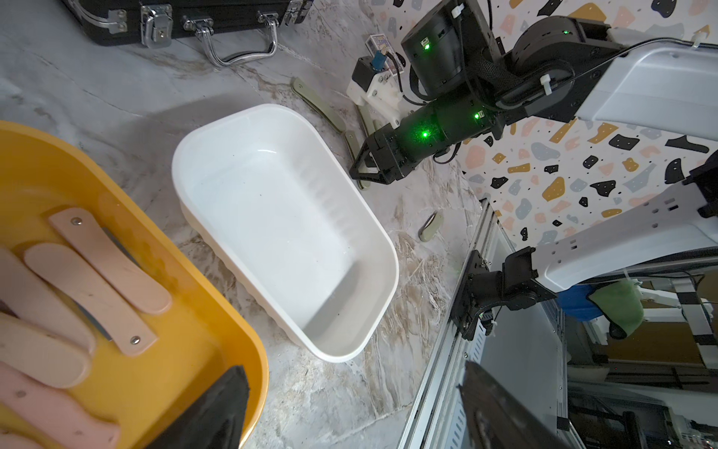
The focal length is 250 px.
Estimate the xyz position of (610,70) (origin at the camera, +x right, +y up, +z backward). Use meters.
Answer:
(0.208, 0.125, -0.205)

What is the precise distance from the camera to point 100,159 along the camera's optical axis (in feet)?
0.703

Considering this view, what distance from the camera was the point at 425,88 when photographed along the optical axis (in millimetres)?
263

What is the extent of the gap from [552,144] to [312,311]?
2.165 feet

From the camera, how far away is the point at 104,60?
233 mm

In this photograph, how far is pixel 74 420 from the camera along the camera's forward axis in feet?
0.541

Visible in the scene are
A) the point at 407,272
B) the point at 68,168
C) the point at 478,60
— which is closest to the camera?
the point at 68,168

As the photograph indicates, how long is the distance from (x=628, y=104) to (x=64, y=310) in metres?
0.468

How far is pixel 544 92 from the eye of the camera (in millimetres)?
220

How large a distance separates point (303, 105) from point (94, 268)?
0.984ft

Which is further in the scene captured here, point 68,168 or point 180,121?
point 180,121

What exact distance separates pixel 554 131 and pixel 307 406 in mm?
713

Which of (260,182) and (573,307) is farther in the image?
(573,307)

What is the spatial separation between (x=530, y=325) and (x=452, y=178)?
1.513 feet

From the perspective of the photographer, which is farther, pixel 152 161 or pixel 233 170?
pixel 233 170

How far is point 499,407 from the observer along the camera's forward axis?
2.76 inches

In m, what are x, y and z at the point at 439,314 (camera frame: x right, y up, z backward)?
(0.154, -0.138, -0.459)

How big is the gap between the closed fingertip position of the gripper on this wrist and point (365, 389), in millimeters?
266

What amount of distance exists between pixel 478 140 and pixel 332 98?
439mm

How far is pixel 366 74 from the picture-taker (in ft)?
1.044

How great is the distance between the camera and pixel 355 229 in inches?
13.33

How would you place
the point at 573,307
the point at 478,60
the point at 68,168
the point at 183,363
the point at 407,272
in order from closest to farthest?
the point at 68,168
the point at 183,363
the point at 478,60
the point at 407,272
the point at 573,307

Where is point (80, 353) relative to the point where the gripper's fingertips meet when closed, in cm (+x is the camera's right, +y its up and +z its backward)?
(-18.3, -2.4, -7.2)

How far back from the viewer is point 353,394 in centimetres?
31.1

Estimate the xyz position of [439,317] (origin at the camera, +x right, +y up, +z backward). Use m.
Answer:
(0.155, -0.143, -0.459)

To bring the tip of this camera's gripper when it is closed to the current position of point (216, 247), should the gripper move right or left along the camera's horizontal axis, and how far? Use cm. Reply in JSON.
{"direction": "left", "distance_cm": 12.4}

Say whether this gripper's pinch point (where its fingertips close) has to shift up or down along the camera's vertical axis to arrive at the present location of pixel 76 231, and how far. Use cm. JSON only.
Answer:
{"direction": "up", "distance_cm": 5.2}
